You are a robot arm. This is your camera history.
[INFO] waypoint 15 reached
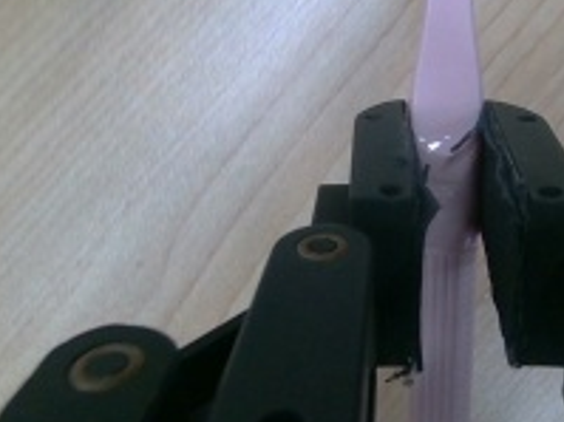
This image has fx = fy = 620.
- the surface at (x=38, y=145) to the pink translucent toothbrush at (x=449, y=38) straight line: 12 cm
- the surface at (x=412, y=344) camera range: 8 cm
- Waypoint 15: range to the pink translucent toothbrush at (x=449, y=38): 9 cm
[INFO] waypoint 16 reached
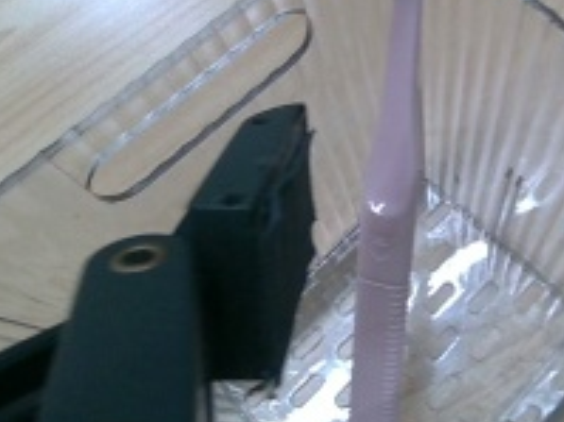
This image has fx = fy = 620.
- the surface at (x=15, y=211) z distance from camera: 11 cm
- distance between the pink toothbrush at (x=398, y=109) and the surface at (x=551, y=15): 4 cm
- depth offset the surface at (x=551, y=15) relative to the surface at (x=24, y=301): -2 cm
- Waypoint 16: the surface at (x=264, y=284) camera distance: 8 cm
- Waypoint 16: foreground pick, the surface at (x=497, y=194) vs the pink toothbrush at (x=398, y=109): The pink toothbrush at (x=398, y=109)
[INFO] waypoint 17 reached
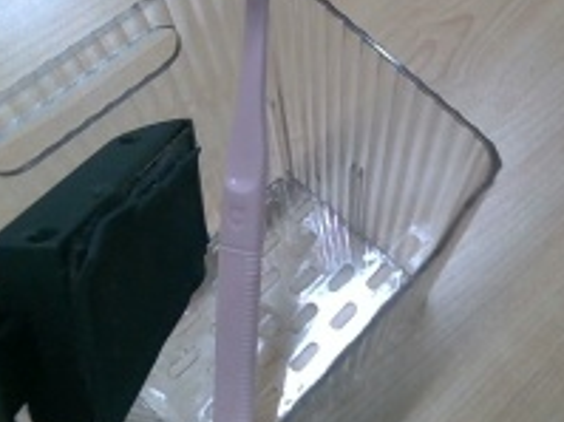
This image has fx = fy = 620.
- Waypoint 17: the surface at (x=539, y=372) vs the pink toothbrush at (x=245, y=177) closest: The pink toothbrush at (x=245, y=177)
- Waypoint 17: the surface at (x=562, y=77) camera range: 27 cm
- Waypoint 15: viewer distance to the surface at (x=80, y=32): 17 cm
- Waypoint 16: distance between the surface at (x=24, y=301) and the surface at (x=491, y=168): 12 cm
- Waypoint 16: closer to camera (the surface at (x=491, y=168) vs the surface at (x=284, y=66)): The surface at (x=284, y=66)
